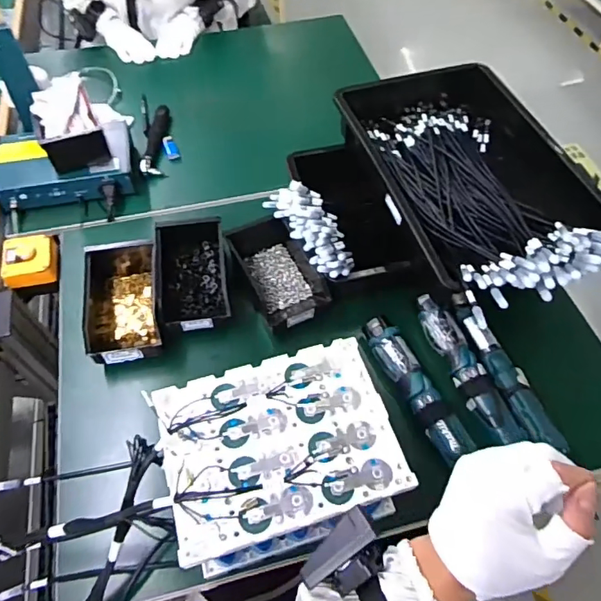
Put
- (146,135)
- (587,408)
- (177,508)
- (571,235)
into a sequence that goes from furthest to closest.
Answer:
1. (146,135)
2. (587,408)
3. (571,235)
4. (177,508)

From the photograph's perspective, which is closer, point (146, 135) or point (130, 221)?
point (130, 221)

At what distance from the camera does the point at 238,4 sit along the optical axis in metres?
1.24

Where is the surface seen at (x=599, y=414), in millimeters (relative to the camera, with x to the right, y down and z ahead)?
(424, 162, 692)

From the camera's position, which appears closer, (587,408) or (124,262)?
(587,408)

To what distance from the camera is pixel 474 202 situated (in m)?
0.75

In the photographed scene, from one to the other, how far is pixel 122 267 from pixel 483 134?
662 mm

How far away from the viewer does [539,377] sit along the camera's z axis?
747 mm

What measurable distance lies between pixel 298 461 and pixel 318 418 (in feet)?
0.16

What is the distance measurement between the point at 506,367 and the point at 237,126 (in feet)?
2.38

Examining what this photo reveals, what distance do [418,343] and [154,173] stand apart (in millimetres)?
580

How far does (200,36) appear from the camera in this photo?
4.001 ft

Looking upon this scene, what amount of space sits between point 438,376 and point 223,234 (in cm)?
38.8

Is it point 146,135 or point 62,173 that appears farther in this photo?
point 146,135

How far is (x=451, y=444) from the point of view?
613 mm

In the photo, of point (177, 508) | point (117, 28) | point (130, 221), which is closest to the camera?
point (177, 508)

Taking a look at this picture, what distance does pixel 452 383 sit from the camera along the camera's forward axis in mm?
683

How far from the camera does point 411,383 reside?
670mm

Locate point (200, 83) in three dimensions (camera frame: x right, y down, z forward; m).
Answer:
(-0.229, -0.500, 1.120)

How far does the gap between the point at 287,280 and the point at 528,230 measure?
357mm

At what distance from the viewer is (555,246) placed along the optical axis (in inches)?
23.74

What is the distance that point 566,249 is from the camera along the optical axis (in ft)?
1.92

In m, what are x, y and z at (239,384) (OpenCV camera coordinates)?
(-0.068, 0.094, 0.543)
